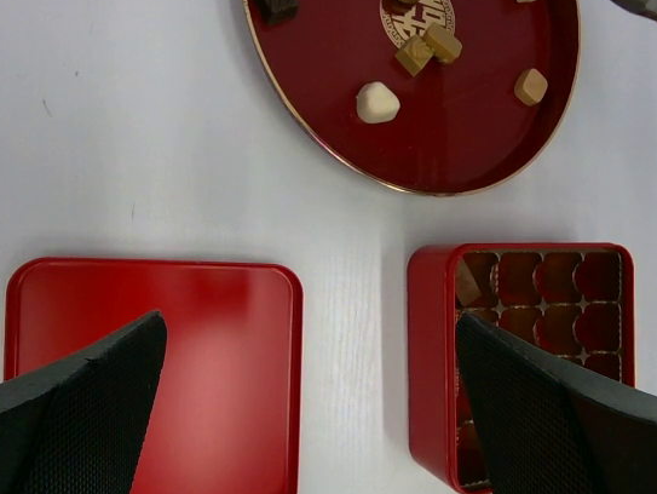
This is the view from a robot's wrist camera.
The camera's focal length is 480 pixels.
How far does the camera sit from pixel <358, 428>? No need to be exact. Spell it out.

Fourteen inches

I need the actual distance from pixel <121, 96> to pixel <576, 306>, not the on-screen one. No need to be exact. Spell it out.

Fifteen inches

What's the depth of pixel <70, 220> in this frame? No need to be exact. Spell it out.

Twelve inches

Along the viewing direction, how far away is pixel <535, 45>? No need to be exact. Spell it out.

Seventeen inches

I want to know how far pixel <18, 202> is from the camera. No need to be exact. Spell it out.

Eleven inches

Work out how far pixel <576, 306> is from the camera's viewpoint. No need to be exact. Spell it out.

Fifteen inches

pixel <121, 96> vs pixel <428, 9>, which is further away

Pixel <428, 9>

